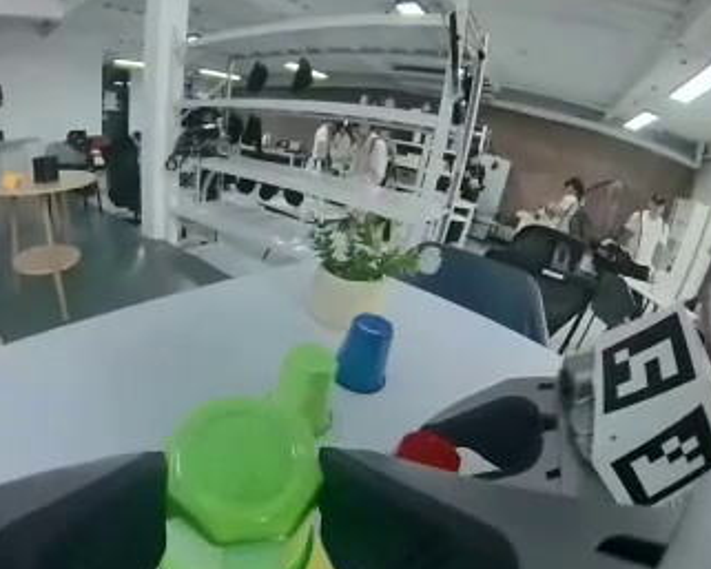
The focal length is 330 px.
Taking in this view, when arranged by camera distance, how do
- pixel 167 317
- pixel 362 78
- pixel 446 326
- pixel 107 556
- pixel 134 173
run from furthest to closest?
pixel 362 78
pixel 134 173
pixel 446 326
pixel 167 317
pixel 107 556

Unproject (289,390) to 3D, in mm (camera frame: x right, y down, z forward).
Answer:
(-58, 99, 302)

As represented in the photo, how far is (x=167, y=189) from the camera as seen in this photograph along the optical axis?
8.040ft

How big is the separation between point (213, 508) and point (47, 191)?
1622 millimetres

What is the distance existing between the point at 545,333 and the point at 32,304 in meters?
2.278

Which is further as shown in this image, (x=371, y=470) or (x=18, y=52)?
(x=18, y=52)

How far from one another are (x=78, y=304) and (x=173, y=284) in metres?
0.660

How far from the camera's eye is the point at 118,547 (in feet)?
0.168

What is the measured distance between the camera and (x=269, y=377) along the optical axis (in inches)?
15.04

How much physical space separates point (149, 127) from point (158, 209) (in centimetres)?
69.8

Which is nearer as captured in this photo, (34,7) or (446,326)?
(446,326)

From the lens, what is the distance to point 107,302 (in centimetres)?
161.7

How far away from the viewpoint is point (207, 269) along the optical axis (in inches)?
93.84

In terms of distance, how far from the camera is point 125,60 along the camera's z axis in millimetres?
4238

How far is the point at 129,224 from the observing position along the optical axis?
2887 mm

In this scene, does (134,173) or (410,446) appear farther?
(134,173)

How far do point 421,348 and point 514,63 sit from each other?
5.623 meters

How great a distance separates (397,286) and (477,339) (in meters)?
0.205

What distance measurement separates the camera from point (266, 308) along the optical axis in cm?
51.7

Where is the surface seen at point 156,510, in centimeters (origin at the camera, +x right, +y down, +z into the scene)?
(-4.3, 5.5, 6.1)

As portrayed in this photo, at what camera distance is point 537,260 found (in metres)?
1.421

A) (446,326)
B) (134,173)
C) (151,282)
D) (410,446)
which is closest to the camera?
(410,446)

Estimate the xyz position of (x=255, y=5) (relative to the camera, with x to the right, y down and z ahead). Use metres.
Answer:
(-0.918, -3.289, 3.163)
